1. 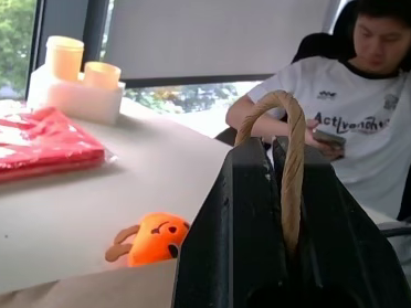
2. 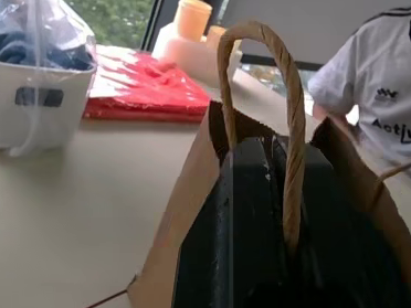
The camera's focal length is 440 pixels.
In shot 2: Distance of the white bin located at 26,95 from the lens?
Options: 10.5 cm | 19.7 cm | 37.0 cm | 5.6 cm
37.0 cm
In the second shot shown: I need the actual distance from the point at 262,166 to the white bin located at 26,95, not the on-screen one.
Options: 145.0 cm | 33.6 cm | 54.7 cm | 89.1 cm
33.6 cm
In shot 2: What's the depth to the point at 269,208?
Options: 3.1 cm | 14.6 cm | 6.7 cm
6.7 cm
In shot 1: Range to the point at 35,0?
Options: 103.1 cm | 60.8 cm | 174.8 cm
103.1 cm
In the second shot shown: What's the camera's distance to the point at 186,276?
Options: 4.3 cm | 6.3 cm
6.3 cm
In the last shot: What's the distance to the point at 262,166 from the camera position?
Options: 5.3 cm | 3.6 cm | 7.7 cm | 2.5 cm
7.7 cm
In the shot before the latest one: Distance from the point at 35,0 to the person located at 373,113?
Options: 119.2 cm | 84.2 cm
84.2 cm
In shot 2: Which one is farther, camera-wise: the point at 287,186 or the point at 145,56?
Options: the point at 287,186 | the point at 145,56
the point at 145,56
